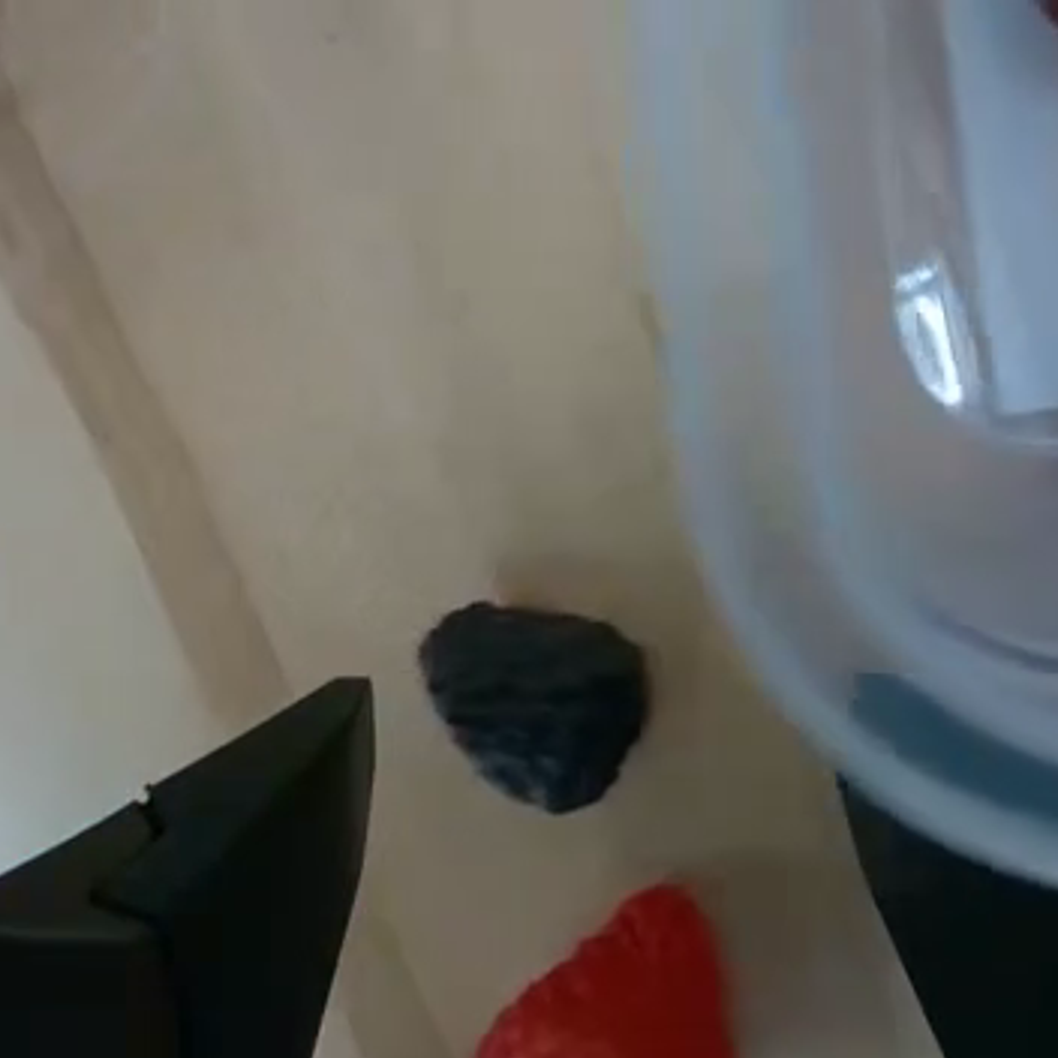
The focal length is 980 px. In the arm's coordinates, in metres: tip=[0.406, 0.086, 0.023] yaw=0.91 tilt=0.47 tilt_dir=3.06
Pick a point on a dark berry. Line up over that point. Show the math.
Dark berry: pixel (536, 701)
Going straight down, the gripper lands at: (615, 716)
Offset right in the image: about -0.009 m
Offset up in the image: about 0.002 m
Image right, in the arm's axes = (cos(yaw), sin(yaw)) = (cos(0.91), sin(0.91)) = (0.614, 0.790)
Image up, in the arm's axes = (-sin(yaw), cos(yaw)) = (-0.790, 0.614)
Move = offset right * image right + offset up * image up = -0.009 * (0.614, 0.790) + 0.002 * (-0.790, 0.614) = (-0.007, -0.006) m
Target = tip + move = (0.406, 0.086) + (-0.007, -0.006) = (0.399, 0.080) m
Distance to move = sqrt((-0.007)^2 + (-0.006)^2) = 0.009 m
Lined up to begin with (within 0.02 m)? 0.009 < 0.02, so yes
